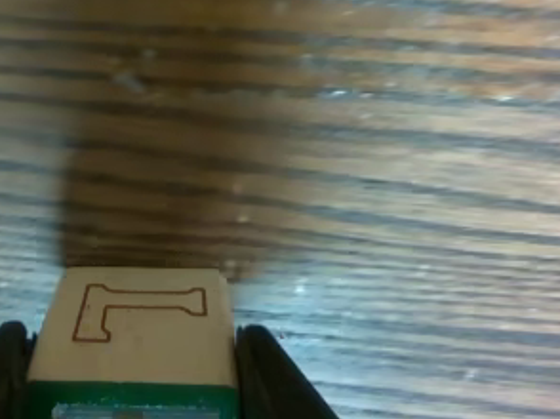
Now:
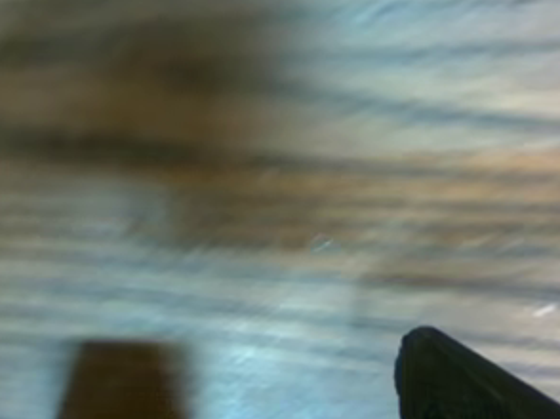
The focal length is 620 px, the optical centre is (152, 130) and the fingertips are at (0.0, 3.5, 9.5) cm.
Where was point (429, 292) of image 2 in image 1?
[456, 147]
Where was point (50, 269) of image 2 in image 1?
[27, 113]
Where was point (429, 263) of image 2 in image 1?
[460, 114]
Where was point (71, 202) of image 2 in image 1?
[51, 36]
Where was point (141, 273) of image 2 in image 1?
[132, 121]
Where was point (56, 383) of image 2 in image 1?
[39, 240]
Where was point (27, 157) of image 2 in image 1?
out of view
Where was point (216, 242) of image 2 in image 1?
[217, 86]
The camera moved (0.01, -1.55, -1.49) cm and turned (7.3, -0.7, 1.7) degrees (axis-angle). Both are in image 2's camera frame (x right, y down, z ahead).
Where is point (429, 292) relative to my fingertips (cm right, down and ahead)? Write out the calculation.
Same point in image 1: (456, 147)
Lens distortion: small
With the camera's turn undone = (456, 147) rotated by (-7.3, 0.7, -1.7) degrees = (470, 218)
Disparity in y = 218 - 292 = -74 px
Pixels from centre = 218 - 130 = 88 px
Depth = (focal length * move down - pixels from centre * move ahead) / disparity = (620 * (-1.55) - 88 * (-1.49)) / (-74) = (-961 - (-131.12)) / (-74) = -829.88 / (-74) = 11.2 cm
Right of the camera = (x - centre x) * depth / focal length = (429 - 152) * 11.2 / 620 = 5.0 cm
Down from the camera = (y - centre y) * depth / focal length = (292 - 130) * 11.2 / 620 = 2.9 cm
From the fingertips = (right, down, depth) - fingertips = (5.0, 2.9, 11.2) - (0.0, 3.5, 9.5) = (5.0, -0.6, 1.7) cm
Is that point where the fingertips would close? no
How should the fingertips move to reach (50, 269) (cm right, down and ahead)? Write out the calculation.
Same point in image 1: (27, 113)
Lens distortion: small
With the camera's turn undone = (27, 113) rotated by (-7.3, 0.7, -1.7) degrees = (35, 196)
Disparity in y = 196 - 269 = -73 px
Pixels from centre = 196 - 130 = 66 px
Depth = (focal length * move down - pixels from centre * move ahead) / disparity = (620 * (-1.55) - 66 * (-1.49)) / (-73) = (-961 - (-98.34)) / (-73) = -862.66 / (-73) = 11.8 cm
Right of the camera = (x - centre x) * depth / focal length = (50 - 152) * 11.8 / 620 = -1.9 cm
Down from the camera = (y - centre y) * depth / focal length = (269 - 130) * 11.8 / 620 = 2.6 cm
From the fingertips = (right, down, depth) - fingertips = (-1.9, 2.6, 11.8) - (0.0, 3.5, 9.5) = (-1.9, -0.9, 2.3) cm
Is that point where the fingertips would close? no
